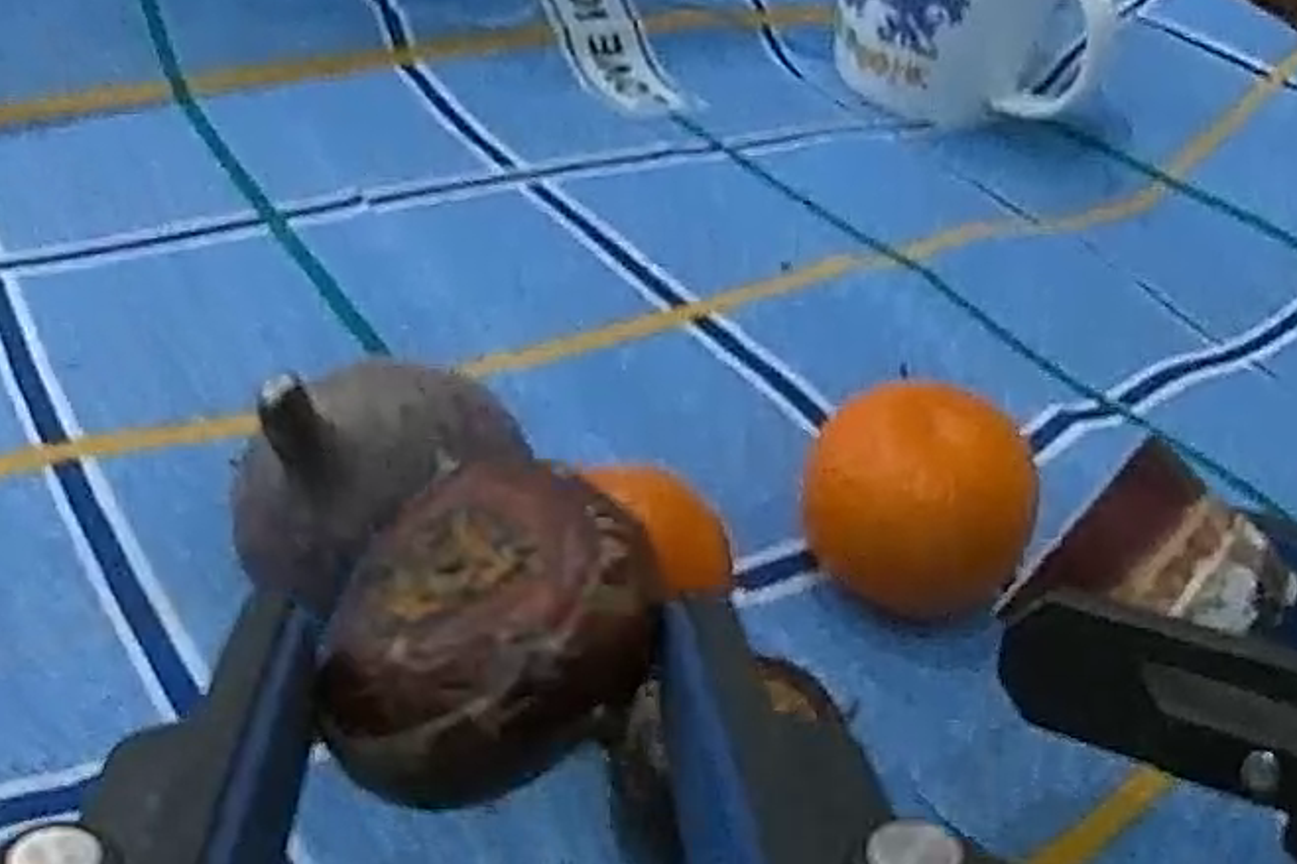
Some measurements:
Q1. How wide does the hand have to open to take the dark purple-brown fruit at pixel (493, 626), in meters? Roughly is fine.
A1. ~0.04 meters

Q2. Could you tell me how far apart the orange at pixel (918, 475) and the dark purple-brown fruit at pixel (493, 626) really are, in meters? Roughly is fine.
A2. ~0.12 meters

Q3. Camera distance of the orange at pixel (918, 475), in meters? Roughly is fine.
A3. ~0.21 meters

Q4. Give me the range from the camera to the dark purple-brown fruit at pixel (493, 626). Use meters. Roughly is fine.
A4. ~0.11 meters

